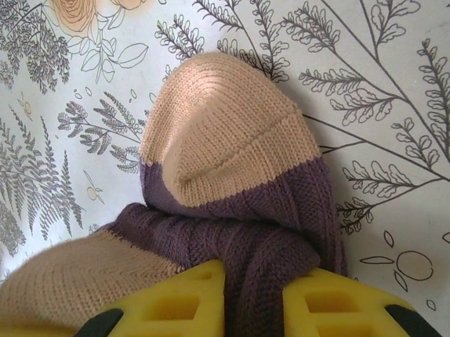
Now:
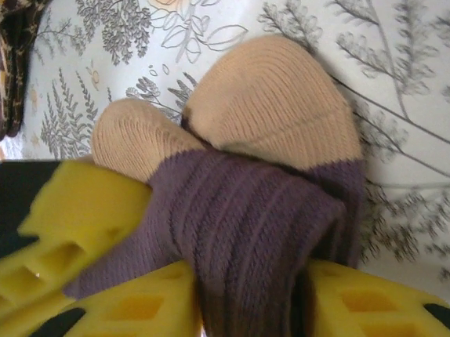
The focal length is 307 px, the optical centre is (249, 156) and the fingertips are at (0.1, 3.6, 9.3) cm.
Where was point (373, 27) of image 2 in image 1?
[240, 31]
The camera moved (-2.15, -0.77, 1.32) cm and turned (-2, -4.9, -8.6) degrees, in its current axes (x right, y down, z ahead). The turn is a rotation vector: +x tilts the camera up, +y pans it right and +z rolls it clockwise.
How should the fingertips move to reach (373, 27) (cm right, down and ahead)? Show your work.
Match in image 1: (240, 31)
Lens distortion: small
Without the rotation = (240, 31) rotated by (2, 4.9, 8.6) degrees = (286, 20)
Parallax in x = 286 - 373 = -87 px
Pixels from centre = 286 - 249 = 37 px
Depth = (focal length · move right - pixels from centre · move ahead) / parallax = (307 · (-2.15) - 37 · 1.32) / (-87) = (-660.05 - 48.84) / (-87) = -708.89 / (-87) = 8.1 cm
Right of the camera = (x - centre x) · depth / focal length = (373 - 249) · 8.1 / 307 = 3.3 cm
Down from the camera = (y - centre y) · depth / focal length = (27 - 156) · 8.1 / 307 = -3.4 cm
From the fingertips = (right, down, depth) - fingertips = (3.3, -3.4, 8.1) - (0.1, 3.6, 9.3) = (3.2, -7.0, -1.2) cm
Between the fingers? no
